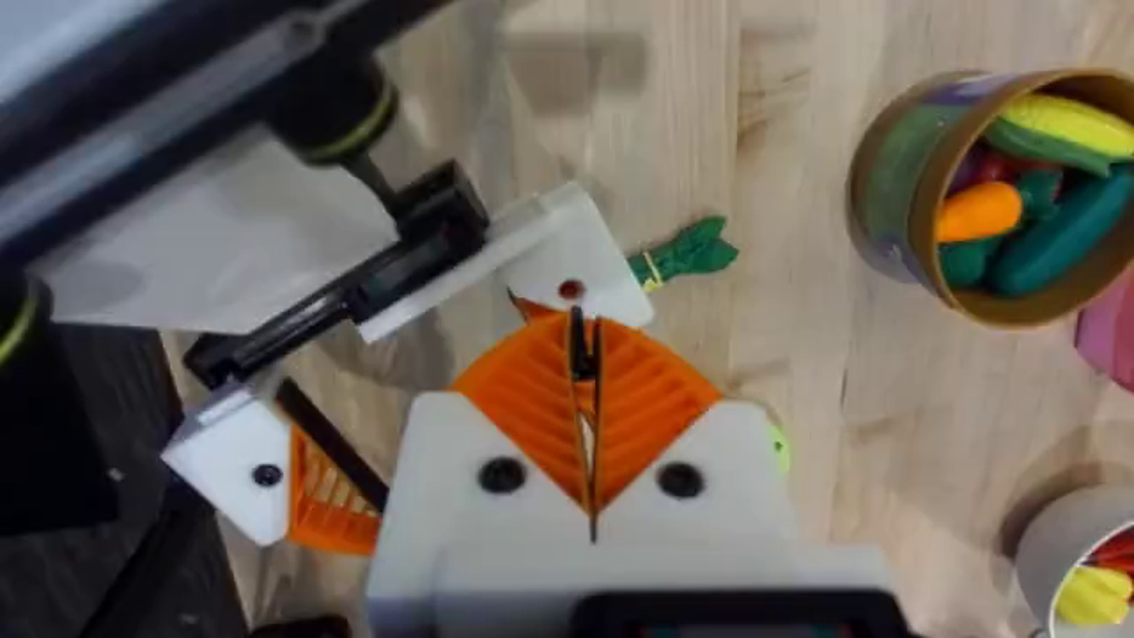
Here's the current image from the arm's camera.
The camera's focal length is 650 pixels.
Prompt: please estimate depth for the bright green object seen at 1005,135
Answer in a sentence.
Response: The camera sees the bright green object seen at 1005,135 at a depth of 0.347 m.

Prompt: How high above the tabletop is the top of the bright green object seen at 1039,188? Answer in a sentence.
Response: Measured up from the tabletop, the highest point of the bright green object seen at 1039,188 is at 0.084 m.

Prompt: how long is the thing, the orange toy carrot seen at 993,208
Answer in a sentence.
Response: The real-world length of the orange toy carrot seen at 993,208 comes to approximately 0.045 m.

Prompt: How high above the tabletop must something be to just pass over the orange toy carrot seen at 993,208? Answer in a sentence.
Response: The top of the orange toy carrot seen at 993,208 is 0.090 m above the tabletop.

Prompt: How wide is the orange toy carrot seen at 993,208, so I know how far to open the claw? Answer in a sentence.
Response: The orange toy carrot seen at 993,208 is approximately 0.030 m in width.

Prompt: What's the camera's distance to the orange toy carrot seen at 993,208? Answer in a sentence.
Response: The distance from the camera to the orange toy carrot seen at 993,208 is 0.345 m.

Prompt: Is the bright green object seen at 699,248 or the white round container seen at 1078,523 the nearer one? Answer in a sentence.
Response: Comparing the bright green object seen at 699,248 and the white round container seen at 1078,523, the smaller distance from the camera belongs to the bright green object.

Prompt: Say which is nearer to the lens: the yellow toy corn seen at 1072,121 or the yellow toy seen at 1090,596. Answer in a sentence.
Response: Comparing the yellow toy corn seen at 1072,121 and the yellow toy seen at 1090,596, the smaller distance from the camera belongs to the yellow toy corn.

